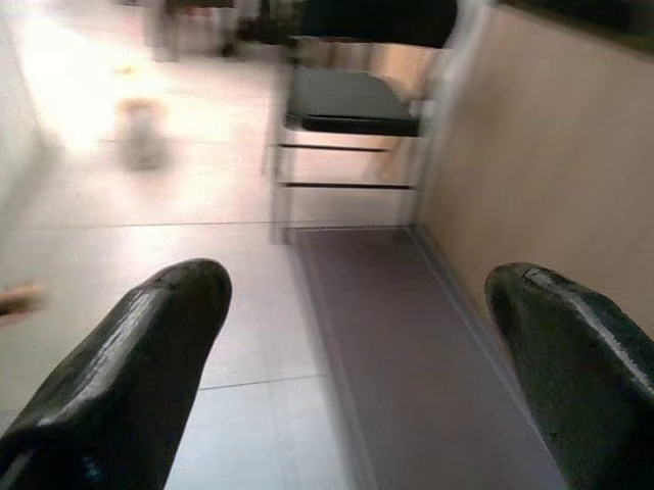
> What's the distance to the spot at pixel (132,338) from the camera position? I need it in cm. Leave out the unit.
6.5
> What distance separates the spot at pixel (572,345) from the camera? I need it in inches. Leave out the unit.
2.9
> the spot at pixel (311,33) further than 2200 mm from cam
no
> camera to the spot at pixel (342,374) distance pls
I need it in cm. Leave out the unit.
95.9
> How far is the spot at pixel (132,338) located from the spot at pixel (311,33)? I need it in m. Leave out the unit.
1.101
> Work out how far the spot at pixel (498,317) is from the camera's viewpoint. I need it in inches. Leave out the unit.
4.0
